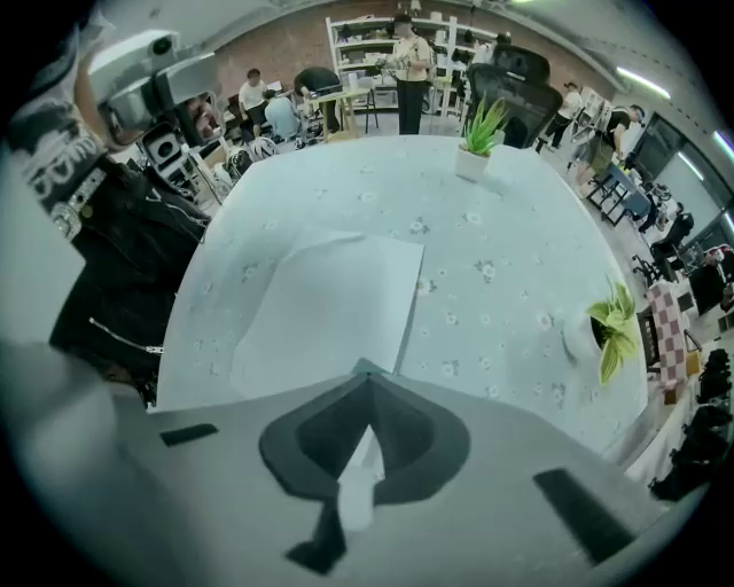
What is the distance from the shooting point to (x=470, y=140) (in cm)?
18.3

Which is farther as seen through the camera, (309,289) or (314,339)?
(309,289)

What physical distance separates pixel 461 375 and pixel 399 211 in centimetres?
19.6

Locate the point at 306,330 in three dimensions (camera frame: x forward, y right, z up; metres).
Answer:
(0.156, -0.059, -0.041)

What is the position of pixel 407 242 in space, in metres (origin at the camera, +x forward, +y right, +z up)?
(0.188, 0.043, 0.051)

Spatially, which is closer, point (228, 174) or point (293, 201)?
point (293, 201)

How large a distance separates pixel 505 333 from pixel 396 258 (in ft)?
0.435

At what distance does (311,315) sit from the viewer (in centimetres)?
16.2

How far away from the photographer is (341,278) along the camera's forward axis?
17.7 cm

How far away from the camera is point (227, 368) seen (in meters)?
0.146

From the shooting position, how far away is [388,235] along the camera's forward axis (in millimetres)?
195

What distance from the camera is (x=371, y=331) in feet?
0.494

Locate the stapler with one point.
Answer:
[367, 367]

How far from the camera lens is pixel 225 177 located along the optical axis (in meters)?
1.637

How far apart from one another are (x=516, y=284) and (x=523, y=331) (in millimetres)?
52

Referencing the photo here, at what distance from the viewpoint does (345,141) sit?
336 millimetres

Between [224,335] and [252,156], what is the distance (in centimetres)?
276.3

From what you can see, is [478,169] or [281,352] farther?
[478,169]
